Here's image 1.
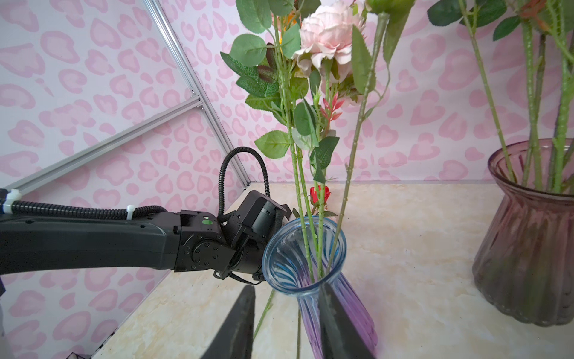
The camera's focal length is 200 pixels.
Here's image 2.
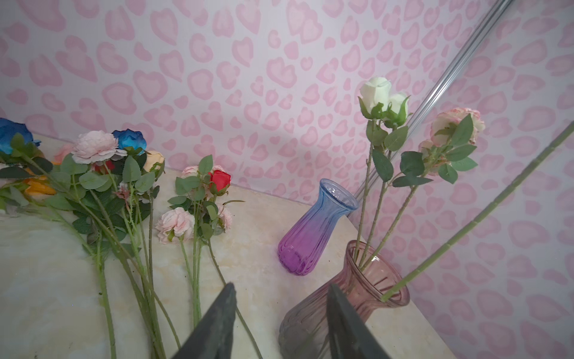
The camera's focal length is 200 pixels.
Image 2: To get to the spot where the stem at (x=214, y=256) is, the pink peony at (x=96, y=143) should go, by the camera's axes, 179 mm right, 211 mm down and 79 mm forward.
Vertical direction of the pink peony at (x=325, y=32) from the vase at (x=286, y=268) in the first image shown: up
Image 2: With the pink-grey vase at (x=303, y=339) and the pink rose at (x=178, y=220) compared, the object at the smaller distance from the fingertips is the pink-grey vase.
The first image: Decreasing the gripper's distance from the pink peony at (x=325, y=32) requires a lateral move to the right.
